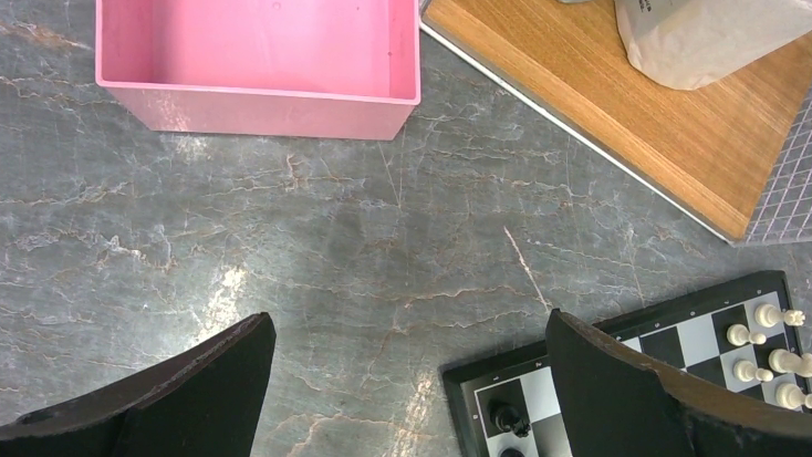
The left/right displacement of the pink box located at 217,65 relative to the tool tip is 11.9 cm to the left.
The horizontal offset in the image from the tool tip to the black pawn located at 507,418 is 6.0 cm to the right.
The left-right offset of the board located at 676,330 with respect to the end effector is 19.1 cm to the right.
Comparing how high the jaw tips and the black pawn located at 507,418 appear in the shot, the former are higher.
